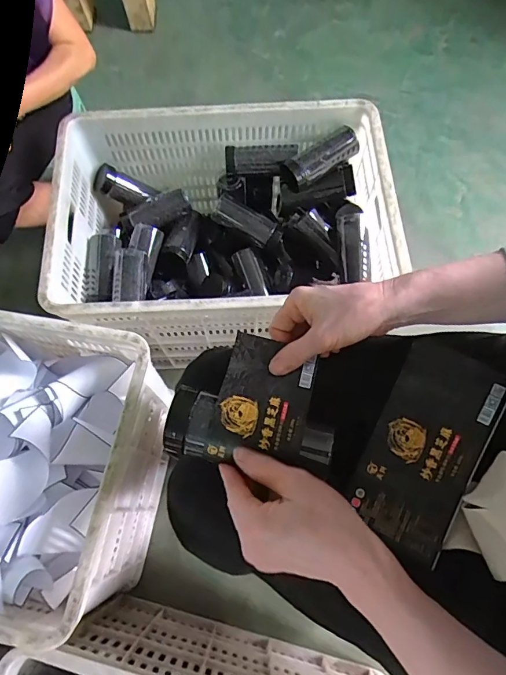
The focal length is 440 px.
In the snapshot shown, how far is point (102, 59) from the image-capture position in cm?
131.2

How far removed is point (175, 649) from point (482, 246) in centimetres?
113.8

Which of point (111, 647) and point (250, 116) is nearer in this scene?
point (111, 647)

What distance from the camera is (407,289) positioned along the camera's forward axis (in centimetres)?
38.4

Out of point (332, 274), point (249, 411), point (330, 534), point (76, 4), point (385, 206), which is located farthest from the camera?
point (76, 4)

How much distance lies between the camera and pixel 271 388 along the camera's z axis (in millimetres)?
423

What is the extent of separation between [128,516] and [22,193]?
24.66 inches

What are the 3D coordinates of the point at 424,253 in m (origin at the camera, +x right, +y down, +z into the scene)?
(0.439, -0.215, 1.130)

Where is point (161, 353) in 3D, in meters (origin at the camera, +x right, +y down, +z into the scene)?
(-0.193, 0.034, 0.927)

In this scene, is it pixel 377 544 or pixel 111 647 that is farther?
pixel 111 647

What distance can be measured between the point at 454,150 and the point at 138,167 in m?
0.90

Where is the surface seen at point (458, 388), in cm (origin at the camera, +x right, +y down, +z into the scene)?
(19.2, 4.7, 41.1)

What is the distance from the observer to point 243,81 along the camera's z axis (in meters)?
1.29

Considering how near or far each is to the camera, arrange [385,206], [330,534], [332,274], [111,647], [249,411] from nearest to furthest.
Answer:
[330,534], [249,411], [111,647], [385,206], [332,274]

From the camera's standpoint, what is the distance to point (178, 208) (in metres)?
0.97

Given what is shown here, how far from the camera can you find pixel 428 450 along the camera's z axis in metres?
0.41

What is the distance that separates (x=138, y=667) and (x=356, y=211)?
0.84 metres

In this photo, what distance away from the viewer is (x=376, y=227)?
83.9 cm

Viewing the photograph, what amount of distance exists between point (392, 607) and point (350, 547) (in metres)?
0.05

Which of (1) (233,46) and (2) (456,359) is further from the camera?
(1) (233,46)

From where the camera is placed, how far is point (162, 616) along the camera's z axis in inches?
32.43

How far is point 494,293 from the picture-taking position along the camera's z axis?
0.38 m

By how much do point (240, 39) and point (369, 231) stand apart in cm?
85.0
